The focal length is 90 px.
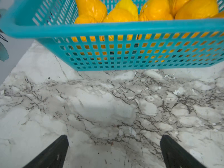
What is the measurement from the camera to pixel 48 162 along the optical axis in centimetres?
6.7

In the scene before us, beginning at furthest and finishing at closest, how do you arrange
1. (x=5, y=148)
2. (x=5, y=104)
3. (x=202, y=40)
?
1. (x=5, y=104)
2. (x=5, y=148)
3. (x=202, y=40)

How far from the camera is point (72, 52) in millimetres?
136

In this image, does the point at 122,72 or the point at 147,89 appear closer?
the point at 147,89

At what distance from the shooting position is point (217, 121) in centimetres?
14.3

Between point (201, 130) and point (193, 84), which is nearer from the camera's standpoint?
point (201, 130)

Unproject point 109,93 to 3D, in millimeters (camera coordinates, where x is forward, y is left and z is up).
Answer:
(174, 5, -17)

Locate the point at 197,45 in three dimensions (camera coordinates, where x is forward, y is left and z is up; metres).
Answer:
(0.128, -0.116, 0.049)

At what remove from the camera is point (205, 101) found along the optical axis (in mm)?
159

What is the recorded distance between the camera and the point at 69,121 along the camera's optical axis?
0.15 meters

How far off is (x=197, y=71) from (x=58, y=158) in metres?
0.25

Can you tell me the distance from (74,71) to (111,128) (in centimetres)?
13.1

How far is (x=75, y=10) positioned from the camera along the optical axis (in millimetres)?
225

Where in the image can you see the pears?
[91, 10]

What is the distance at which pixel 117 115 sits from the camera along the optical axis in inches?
6.12

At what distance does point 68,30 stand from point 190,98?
0.671ft

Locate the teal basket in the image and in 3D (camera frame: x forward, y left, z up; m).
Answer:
(122, 27), at (0.089, -0.009, 0.049)

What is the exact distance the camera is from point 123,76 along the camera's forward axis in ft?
0.62

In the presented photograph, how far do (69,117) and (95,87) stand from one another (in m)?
0.07
